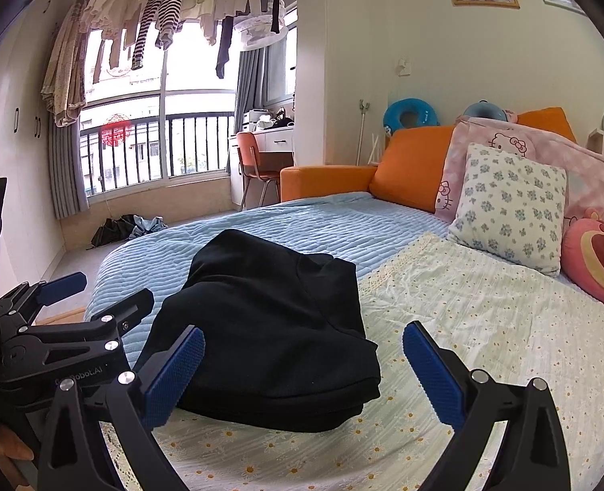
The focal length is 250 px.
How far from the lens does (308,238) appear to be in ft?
2.046

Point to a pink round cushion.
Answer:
[597,255]

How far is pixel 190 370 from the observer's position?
8.8 centimetres

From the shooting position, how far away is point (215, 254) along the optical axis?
401mm

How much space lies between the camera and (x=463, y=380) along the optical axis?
0.062 m

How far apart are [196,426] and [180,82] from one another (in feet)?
8.959

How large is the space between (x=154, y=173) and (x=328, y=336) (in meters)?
2.554

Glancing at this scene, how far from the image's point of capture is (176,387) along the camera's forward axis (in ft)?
0.242

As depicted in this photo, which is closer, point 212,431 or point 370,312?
point 212,431

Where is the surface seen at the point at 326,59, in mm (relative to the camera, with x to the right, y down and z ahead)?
(129, -1022, 1062)

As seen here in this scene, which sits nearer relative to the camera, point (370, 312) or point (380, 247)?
point (370, 312)

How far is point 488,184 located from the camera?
0.570 meters

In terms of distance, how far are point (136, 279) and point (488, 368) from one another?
2.093ft

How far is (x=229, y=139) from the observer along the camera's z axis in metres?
2.402

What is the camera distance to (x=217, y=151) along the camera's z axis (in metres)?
2.487

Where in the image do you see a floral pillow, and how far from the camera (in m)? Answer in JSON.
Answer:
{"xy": [509, 207], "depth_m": 0.513}

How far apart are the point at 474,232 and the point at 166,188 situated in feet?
8.023

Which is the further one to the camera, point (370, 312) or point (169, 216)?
point (169, 216)

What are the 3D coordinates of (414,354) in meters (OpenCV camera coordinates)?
(0.051, 0.049, 0.096)
